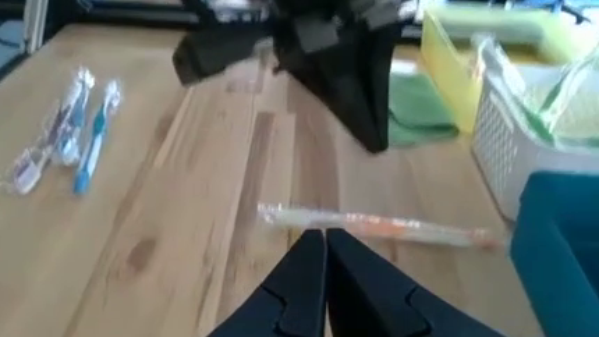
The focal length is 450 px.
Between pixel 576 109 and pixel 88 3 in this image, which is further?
pixel 88 3

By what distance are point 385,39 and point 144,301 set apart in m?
0.230

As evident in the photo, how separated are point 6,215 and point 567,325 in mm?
416

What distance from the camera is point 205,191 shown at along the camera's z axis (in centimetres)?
40.0

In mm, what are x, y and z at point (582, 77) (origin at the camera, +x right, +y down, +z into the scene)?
(276, -89, 443)

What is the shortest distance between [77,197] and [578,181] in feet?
1.328

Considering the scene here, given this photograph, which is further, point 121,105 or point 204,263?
point 121,105

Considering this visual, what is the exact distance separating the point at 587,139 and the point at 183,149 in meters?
0.373

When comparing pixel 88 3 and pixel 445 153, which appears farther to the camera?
pixel 88 3

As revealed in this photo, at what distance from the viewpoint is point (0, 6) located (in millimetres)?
678

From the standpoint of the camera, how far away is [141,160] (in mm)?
428

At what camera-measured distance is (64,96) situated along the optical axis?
50.9 centimetres

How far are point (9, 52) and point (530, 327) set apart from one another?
675 millimetres

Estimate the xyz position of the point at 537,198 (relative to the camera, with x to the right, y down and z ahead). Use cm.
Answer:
(16.8, 2.1, 32.3)

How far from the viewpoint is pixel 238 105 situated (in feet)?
1.718

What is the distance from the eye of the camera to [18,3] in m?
0.688

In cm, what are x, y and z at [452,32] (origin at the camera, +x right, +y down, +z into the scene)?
(22.8, -20.4, 68.1)

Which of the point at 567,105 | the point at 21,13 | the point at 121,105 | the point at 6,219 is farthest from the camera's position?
the point at 21,13

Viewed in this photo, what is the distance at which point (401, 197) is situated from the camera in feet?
1.348

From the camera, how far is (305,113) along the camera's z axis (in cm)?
51.6

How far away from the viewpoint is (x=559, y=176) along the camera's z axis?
0.343 metres

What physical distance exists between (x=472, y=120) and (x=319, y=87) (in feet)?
0.891

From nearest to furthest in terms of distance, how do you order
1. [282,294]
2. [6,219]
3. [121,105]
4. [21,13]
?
[282,294], [6,219], [121,105], [21,13]
